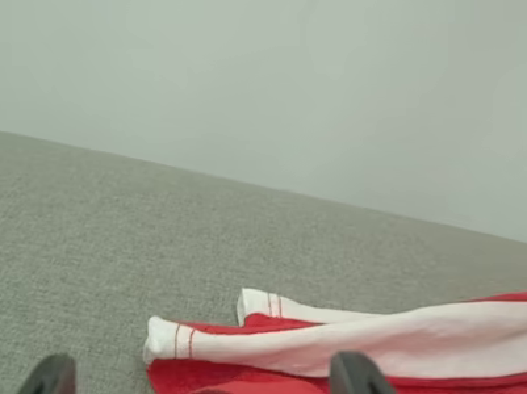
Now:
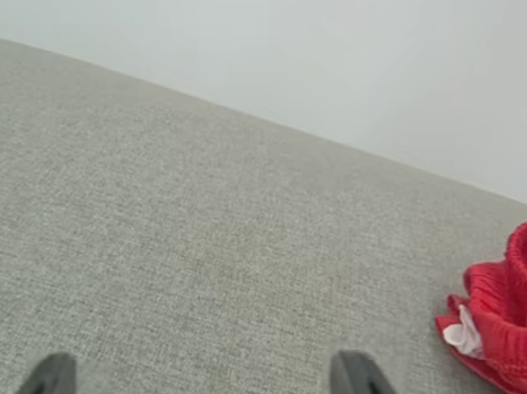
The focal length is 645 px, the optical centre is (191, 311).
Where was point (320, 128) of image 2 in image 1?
[278, 174]
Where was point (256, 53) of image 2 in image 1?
[207, 107]
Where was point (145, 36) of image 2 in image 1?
[93, 101]
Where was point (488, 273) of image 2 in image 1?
moved
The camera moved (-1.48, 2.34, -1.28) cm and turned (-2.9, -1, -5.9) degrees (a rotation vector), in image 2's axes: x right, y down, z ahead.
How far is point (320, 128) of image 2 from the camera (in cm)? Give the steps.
Match in image 1: (278, 174)
Lens distortion: small
Without the rotation = (278, 174) rotated by (2.9, 1, 5.9) degrees = (306, 150)
Parallax in y = 150 − 128 = 22 px
Pixels from centre = 150 − 311 = -161 px
Depth = (focal length × move down − pixels from centre × move ahead) ÷ parallax = (645 × 2.34 − (-161) × (-1.28)) ÷ 22 = (1509.3 − 206.08) ÷ 22 = 1303.22 ÷ 22 = 59.2 cm
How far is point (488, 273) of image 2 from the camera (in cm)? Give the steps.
Match in image 1: it moved, so can't triangulate
Depth ≈ 23.5 cm
